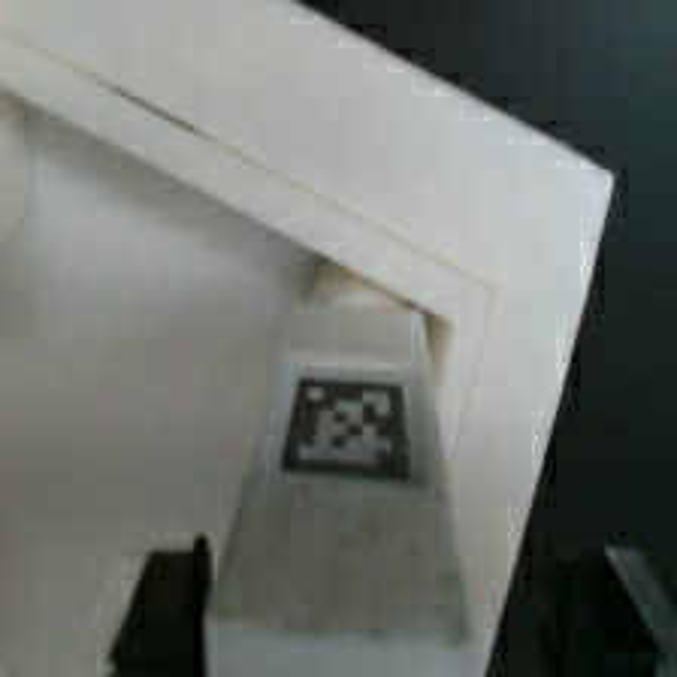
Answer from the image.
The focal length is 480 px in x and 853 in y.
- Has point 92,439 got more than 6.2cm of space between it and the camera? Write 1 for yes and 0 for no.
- 1
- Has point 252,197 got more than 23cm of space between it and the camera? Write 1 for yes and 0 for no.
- 0
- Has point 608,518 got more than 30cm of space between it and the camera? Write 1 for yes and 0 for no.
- 0
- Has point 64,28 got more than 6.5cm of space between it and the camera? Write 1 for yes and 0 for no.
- 1
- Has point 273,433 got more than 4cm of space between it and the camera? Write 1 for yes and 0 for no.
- 1
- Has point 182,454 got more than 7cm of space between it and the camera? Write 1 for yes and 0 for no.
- 1
